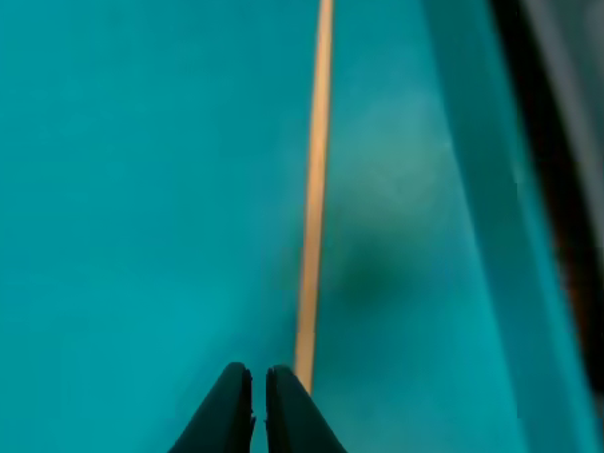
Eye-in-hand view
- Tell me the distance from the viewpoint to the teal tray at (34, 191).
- 17.9 cm
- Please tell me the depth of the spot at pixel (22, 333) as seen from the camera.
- 17.5 cm
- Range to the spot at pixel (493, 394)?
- 14.9 cm
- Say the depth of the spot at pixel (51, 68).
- 18.3 cm
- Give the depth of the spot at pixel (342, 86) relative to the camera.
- 16.4 cm
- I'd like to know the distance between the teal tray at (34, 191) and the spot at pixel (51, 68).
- 5.6 cm
